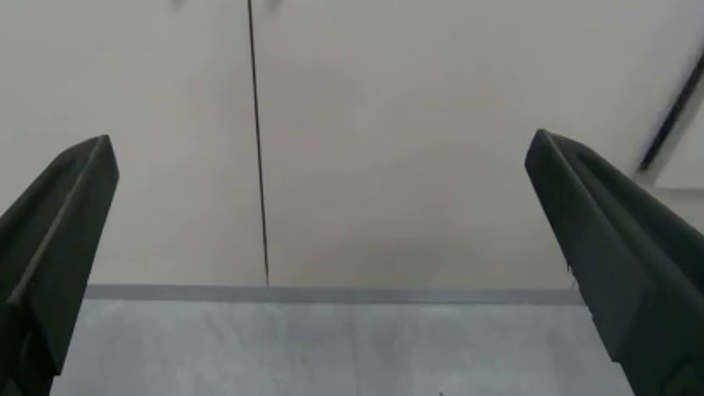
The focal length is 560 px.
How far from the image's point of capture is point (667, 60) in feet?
1.724

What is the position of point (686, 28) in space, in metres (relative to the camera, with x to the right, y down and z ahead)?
(0.282, -0.146, 0.502)

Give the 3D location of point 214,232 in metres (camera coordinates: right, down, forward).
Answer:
(-0.168, 0.042, 0.662)

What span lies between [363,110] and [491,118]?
0.413 ft

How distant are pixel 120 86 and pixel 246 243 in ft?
0.840

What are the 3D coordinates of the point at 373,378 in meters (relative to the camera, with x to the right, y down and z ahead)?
(0.027, 0.252, 0.799)

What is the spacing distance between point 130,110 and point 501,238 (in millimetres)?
452

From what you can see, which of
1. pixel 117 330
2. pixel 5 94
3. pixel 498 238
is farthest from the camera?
pixel 117 330

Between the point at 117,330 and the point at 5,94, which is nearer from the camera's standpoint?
the point at 5,94

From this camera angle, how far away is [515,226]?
682mm

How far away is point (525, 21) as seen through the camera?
48.4 centimetres

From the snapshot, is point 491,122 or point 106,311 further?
point 106,311

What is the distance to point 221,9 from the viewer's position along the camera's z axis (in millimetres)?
453

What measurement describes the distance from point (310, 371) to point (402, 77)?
1.525ft

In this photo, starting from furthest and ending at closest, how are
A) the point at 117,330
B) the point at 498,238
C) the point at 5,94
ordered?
the point at 117,330
the point at 498,238
the point at 5,94

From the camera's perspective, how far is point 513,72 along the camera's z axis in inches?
20.53

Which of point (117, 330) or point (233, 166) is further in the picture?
point (117, 330)

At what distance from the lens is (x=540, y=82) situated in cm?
53.2

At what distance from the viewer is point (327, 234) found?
0.676m

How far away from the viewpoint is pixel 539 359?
33.02 inches

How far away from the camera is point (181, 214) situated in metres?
0.637

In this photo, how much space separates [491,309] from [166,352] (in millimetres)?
493

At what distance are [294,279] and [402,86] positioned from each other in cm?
32.7
